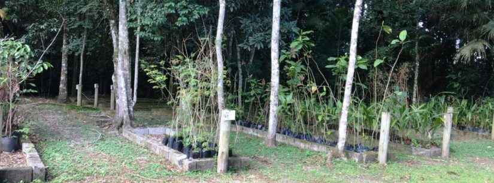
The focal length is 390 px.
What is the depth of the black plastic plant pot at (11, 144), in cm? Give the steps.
Opposite edges: (1, 143), (19, 144)
Actual span ≈ 23.0 cm
Span in pixels = √((19 - 1)² + (144 - 143)²) = 18 px
Depth = focal length × actual span / span in pixels = 390 × 23.0 / 18 = 498.3 cm
